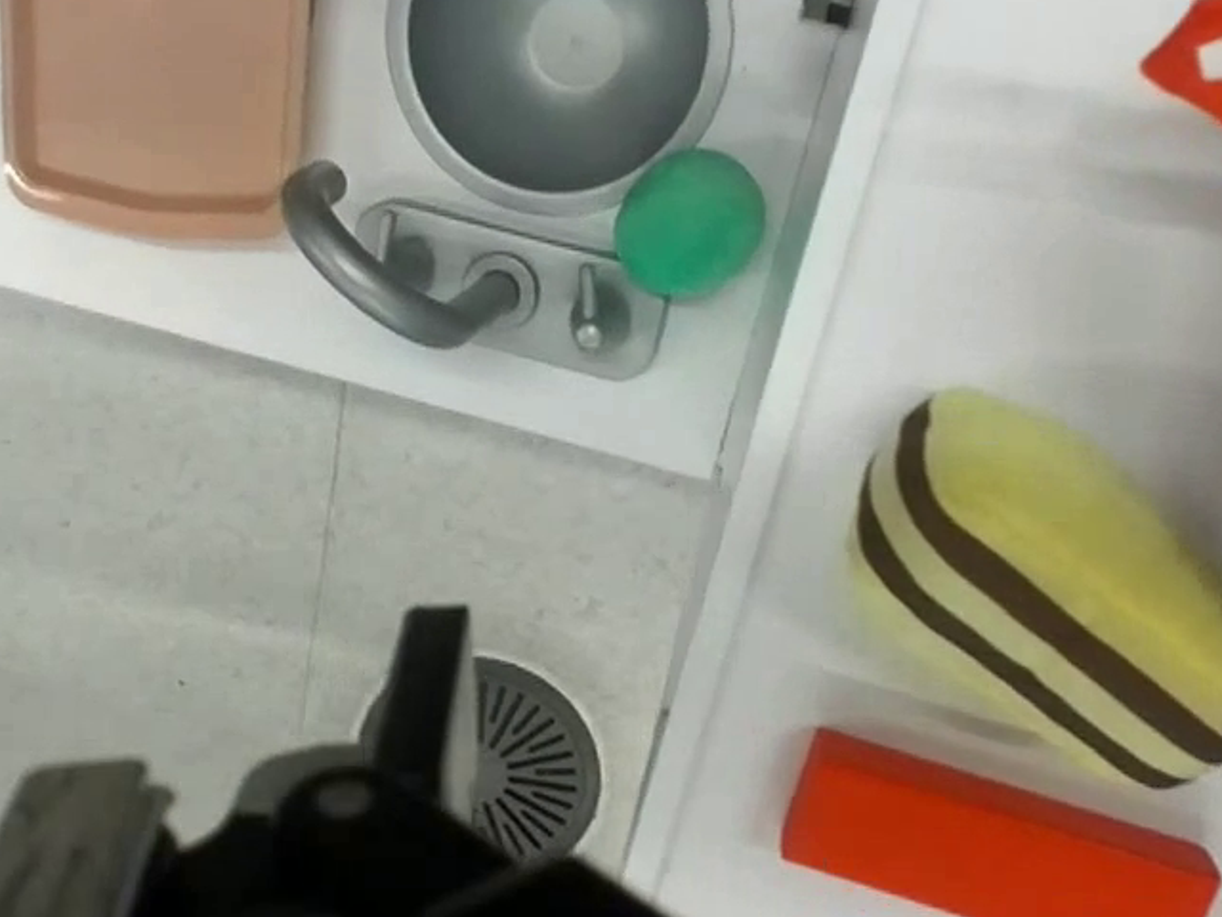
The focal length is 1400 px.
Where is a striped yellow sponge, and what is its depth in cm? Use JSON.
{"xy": [1037, 589], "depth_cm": 25.8}
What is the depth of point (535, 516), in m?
1.24
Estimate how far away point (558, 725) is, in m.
1.26
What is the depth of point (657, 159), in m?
0.66
